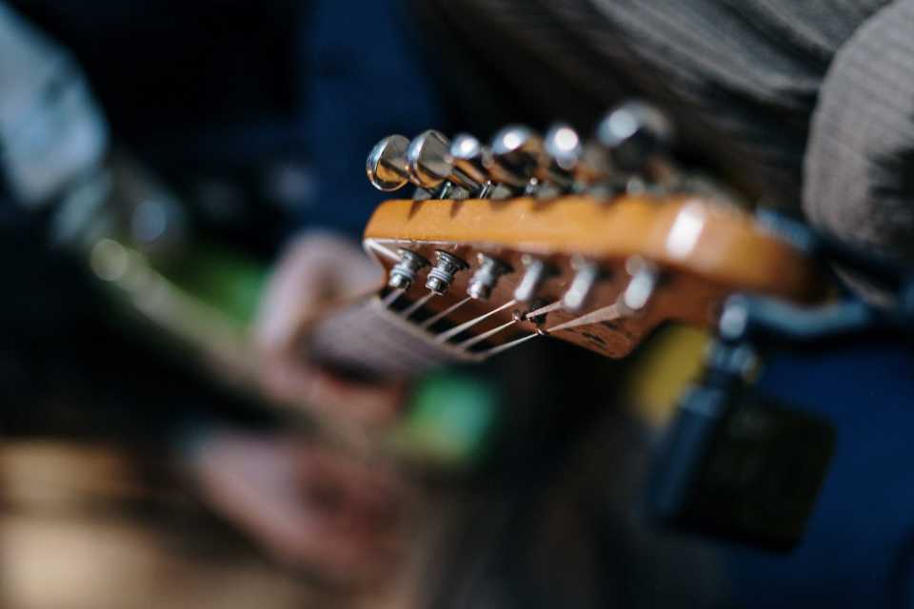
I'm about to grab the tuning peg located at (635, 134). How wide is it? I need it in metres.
0.018 metres, roughly.

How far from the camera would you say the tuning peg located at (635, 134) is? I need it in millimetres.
It's roughly 265 millimetres from the lens.

